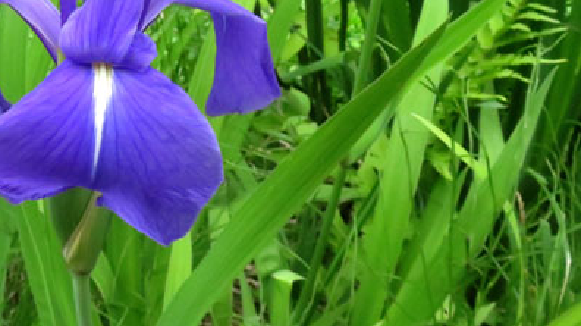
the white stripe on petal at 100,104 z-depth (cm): 42.8
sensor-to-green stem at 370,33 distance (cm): 57.4
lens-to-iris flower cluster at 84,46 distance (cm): 43.6
